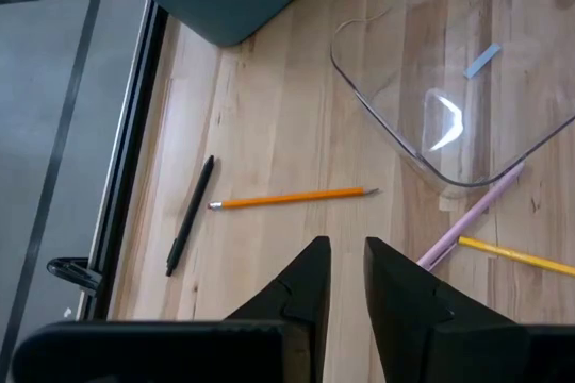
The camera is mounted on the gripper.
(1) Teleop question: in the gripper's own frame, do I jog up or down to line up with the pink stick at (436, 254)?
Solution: Go down.
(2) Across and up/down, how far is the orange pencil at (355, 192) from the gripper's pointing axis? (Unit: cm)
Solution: It's 2 cm right and 6 cm down.
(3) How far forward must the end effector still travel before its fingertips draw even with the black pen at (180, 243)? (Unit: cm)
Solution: 25 cm in the pointing direction.
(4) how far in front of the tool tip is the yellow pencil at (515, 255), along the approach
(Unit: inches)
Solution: Still 7 in.
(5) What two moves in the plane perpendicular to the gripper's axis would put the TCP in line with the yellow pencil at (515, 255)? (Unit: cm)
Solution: You'd move 16 cm right and 10 cm down.
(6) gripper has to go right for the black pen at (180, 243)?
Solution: No.
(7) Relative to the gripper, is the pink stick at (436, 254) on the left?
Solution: No.
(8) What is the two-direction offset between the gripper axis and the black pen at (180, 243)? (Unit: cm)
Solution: It's 17 cm left and 13 cm down.
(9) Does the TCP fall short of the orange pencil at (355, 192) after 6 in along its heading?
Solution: Yes.
